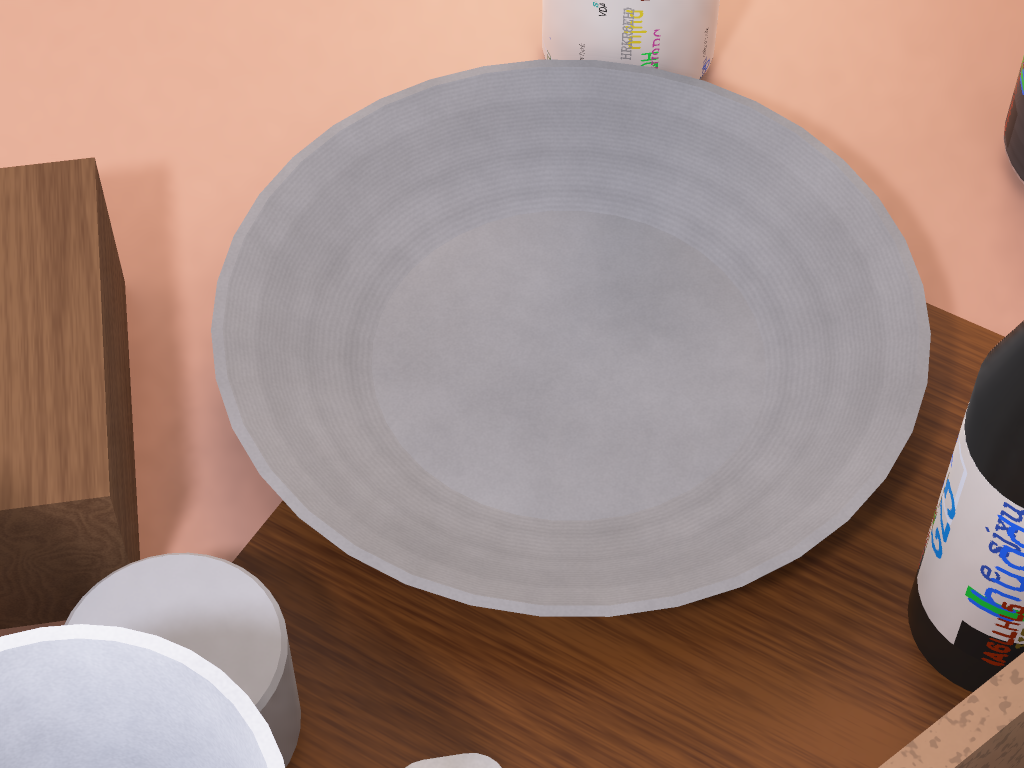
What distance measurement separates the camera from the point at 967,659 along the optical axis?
1.519 feet

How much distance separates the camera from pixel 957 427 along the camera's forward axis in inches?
20.46

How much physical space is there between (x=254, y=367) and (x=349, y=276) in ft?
0.155

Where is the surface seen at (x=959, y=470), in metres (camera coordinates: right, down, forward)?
(0.098, 0.019, 0.429)

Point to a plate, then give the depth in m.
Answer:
[571, 338], 0.533 m

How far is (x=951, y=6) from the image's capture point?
621 mm

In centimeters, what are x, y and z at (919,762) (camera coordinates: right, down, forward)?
(7.9, 7.3, 37.8)

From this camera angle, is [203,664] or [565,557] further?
[565,557]

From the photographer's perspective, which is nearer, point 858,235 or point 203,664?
point 203,664

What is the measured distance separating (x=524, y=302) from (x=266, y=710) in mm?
155

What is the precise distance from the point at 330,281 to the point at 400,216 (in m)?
0.031

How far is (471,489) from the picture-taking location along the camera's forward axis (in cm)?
50.3

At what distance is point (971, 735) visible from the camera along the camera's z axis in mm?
382

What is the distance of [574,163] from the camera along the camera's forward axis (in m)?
0.565

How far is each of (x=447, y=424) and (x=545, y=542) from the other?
0.047 meters

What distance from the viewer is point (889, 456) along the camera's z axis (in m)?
0.484

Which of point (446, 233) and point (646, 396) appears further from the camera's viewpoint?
point (446, 233)

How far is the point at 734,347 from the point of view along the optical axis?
1.742 feet
